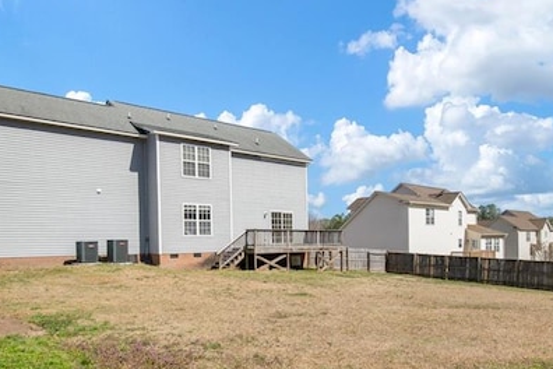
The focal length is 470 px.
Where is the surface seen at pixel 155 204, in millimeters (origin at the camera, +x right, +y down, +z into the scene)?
(-5218, 901, 20526)

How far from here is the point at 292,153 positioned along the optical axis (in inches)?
1063

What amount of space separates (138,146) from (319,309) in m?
12.4

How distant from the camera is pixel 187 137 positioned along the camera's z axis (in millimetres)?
21350

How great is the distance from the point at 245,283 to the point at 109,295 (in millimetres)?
5609

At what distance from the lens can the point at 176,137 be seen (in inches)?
835

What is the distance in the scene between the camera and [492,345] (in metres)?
8.30

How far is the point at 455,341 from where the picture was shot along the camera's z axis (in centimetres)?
862

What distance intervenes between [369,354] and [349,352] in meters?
0.33

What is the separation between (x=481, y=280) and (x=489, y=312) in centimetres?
1198

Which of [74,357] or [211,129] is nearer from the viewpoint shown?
[74,357]

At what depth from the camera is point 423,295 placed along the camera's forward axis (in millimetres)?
16250

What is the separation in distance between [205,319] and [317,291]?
21.7 feet

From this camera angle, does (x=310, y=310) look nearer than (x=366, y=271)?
Yes

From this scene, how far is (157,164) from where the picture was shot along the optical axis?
20.6m

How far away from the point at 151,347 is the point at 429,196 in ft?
117

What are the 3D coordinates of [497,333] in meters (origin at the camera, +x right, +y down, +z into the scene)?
(4.63, 3.12, 9.48)

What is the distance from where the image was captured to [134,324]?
946 cm

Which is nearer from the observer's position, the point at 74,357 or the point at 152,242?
the point at 74,357

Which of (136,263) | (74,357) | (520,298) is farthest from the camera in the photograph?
(136,263)

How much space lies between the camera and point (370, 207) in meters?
37.4

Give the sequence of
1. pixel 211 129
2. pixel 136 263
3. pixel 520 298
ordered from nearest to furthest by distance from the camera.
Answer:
1. pixel 520 298
2. pixel 136 263
3. pixel 211 129

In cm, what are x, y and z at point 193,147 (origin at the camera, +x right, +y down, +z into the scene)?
(-381, -169, 2182)
